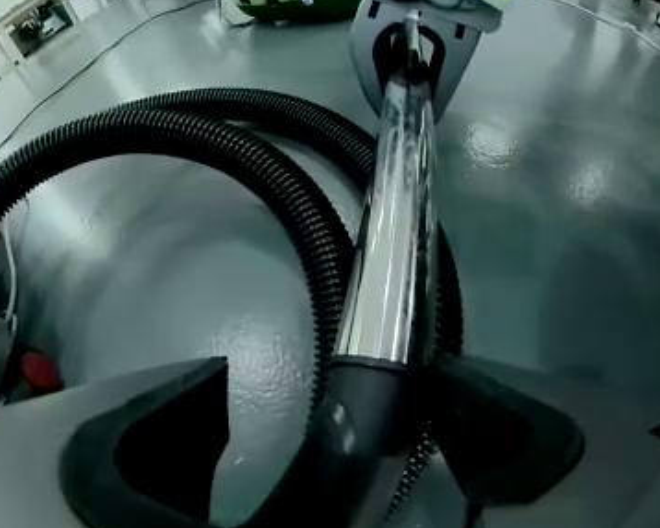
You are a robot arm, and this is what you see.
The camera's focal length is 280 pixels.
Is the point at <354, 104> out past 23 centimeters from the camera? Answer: yes
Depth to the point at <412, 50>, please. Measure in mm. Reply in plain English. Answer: The point at <412, 50> sits 196 millimeters from the camera.
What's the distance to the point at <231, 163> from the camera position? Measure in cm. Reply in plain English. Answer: The depth of the point at <231, 163> is 16.8 centimeters.
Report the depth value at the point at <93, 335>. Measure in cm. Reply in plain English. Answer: Looking through the camera, the point at <93, 335> is about 20.1 centimeters away.
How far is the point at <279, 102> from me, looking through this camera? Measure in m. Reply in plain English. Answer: The point at <279, 102> lies at roughly 0.244 meters from the camera.
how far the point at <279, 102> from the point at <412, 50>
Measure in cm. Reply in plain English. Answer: Between the point at <279, 102> and the point at <412, 50>, the distance is 13.6 centimeters.
